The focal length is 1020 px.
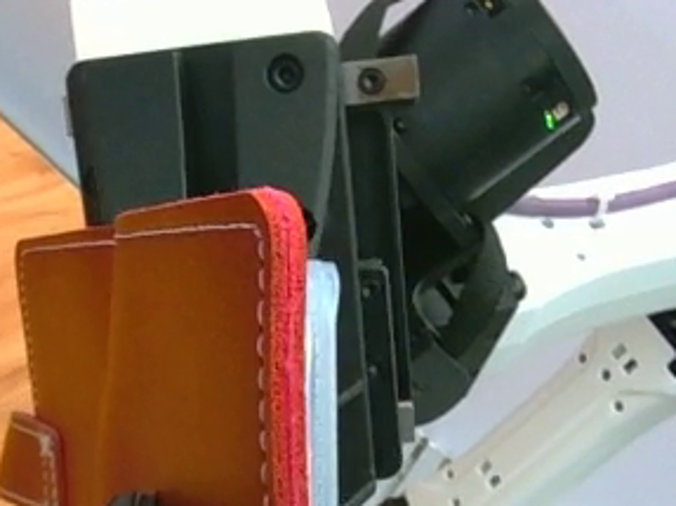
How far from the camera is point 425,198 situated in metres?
0.305

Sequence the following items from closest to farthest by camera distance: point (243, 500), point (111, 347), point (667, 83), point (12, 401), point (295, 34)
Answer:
point (243, 500), point (111, 347), point (295, 34), point (12, 401), point (667, 83)

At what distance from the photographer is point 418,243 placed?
0.331 meters

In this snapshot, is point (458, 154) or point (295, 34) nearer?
point (295, 34)

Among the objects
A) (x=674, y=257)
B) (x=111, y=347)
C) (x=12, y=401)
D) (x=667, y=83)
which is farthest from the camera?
(x=667, y=83)

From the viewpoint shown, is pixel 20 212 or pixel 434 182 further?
pixel 20 212

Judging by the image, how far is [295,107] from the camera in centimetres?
20.8

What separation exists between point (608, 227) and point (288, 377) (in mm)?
340

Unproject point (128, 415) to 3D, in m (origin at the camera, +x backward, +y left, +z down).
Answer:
(-0.134, 0.028, 0.022)

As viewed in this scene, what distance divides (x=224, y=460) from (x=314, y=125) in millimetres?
107

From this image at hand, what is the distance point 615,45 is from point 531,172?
0.551 meters

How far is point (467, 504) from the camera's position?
0.608 meters

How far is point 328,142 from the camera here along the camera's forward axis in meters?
0.208

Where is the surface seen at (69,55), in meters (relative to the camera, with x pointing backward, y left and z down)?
(-1.020, 0.269, -0.195)

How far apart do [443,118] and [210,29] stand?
0.295 feet

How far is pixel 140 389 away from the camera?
12.9 cm

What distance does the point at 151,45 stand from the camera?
0.223 metres

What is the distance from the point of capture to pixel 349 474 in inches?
8.68

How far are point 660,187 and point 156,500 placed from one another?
360 millimetres

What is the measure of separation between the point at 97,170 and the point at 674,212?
0.300 m

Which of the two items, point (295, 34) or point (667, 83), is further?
point (667, 83)

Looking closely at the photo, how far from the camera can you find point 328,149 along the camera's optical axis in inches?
8.20

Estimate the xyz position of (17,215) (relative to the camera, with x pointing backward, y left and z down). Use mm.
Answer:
(-870, 278, -32)
